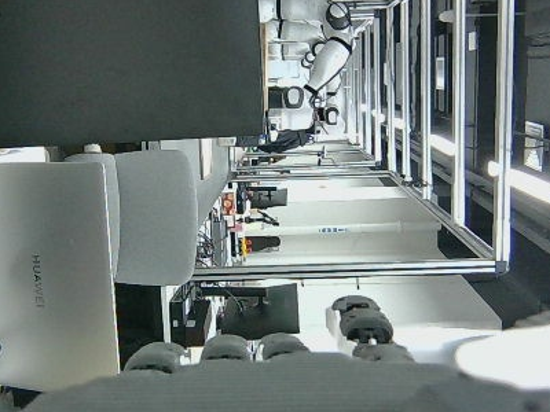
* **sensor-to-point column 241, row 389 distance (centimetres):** 10.4
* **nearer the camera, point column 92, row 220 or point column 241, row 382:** point column 241, row 382
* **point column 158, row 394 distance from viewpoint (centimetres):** 10.4
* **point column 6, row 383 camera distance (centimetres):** 82.7
